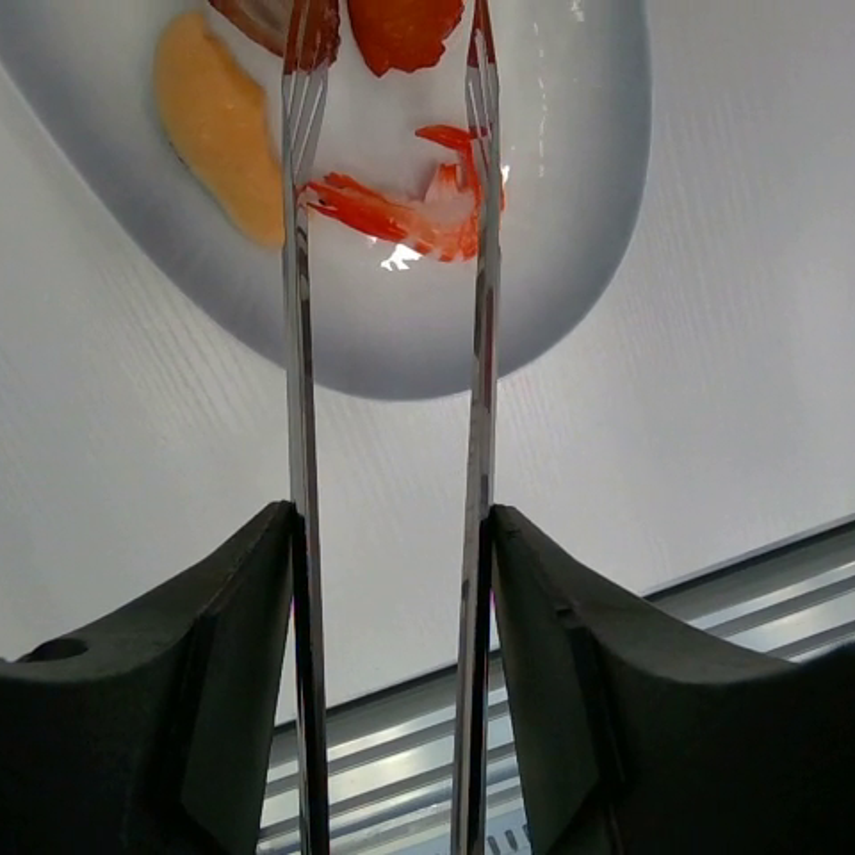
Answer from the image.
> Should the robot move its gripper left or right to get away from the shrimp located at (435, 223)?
left
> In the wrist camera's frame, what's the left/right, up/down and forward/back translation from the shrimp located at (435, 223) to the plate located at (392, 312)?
1.6 centimeters left; 3.1 centimeters down; 1.2 centimeters forward
